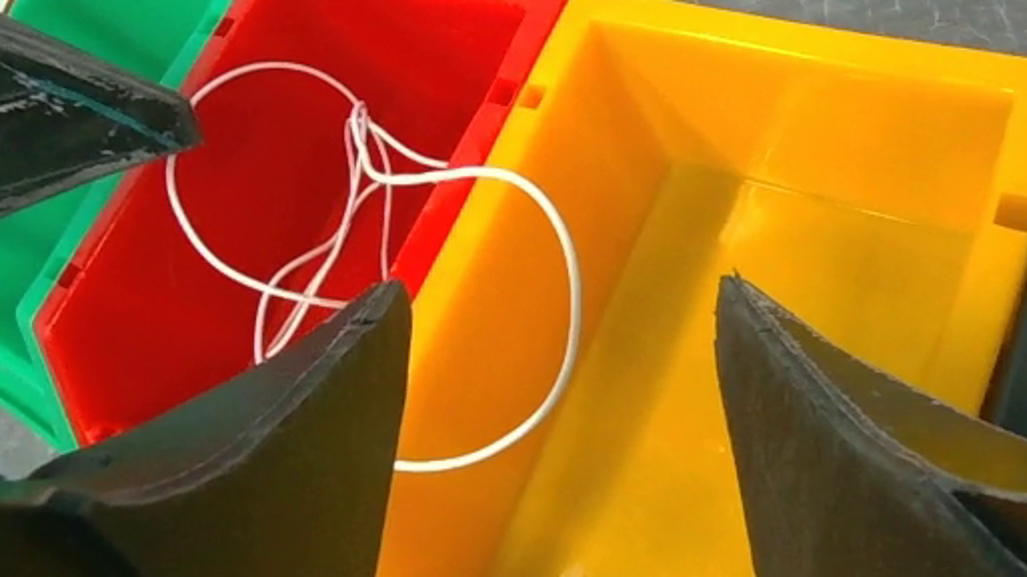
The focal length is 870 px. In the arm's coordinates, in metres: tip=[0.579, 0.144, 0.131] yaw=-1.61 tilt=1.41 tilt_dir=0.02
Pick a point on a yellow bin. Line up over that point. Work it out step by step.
Yellow bin: at (811, 157)
Going straight down, the gripper lands at: (702, 444)
Offset right in the picture ≈ 0.042 m
Offset up in the picture ≈ 0.067 m
Picture right, in the arm's axes = (cos(yaw), sin(yaw)) = (cos(-1.61), sin(-1.61)) = (-0.039, -0.999)
Picture up, in the arm's axes = (-sin(yaw), cos(yaw)) = (0.999, -0.039)
Move = offset right × picture right + offset up × picture up = 0.042 × (-0.039, -0.999) + 0.067 × (0.999, -0.039) = (0.065, -0.045) m
Target = tip + move = (0.579, 0.144) + (0.065, -0.045) = (0.644, 0.099) m
Length of the move = √(0.065² + (-0.045)²) = 0.079 m
Lined up already (within 0.02 m)? 0.079 ≥ 0.02, so no
